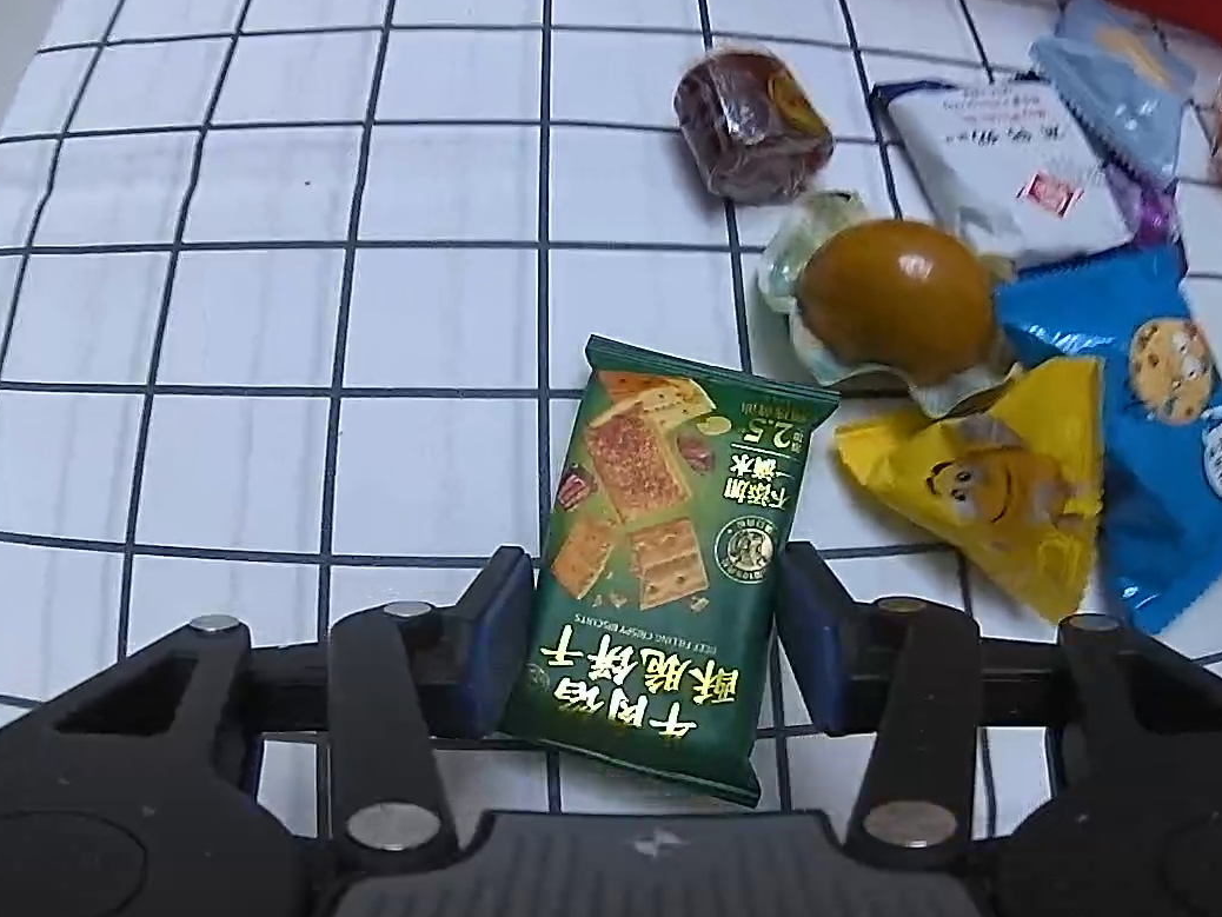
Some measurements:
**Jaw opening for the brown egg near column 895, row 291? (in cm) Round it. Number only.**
5

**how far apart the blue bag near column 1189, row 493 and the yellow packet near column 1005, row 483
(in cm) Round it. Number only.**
5

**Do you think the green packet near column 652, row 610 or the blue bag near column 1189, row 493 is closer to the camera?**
green packet

